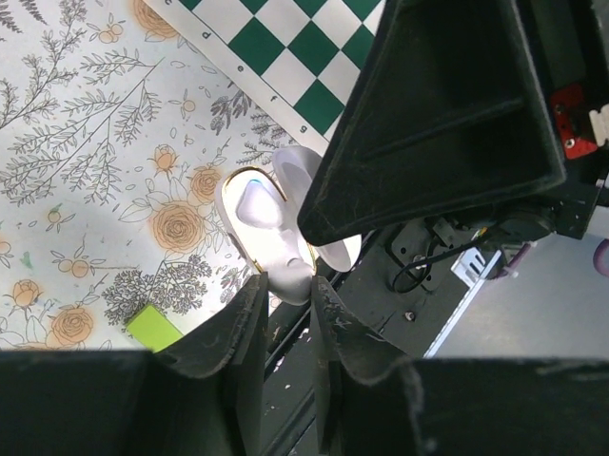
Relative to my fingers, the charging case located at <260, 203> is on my left.
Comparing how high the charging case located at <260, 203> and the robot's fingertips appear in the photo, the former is higher.
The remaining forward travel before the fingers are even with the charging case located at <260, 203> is 0.026 m.
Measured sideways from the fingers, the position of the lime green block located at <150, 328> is 0.106 m left.
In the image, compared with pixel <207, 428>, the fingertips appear higher.
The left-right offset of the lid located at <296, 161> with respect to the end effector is 0.003 m right.
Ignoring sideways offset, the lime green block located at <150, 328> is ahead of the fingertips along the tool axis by 0.061 m.
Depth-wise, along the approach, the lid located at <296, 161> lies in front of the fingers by 0.034 m.
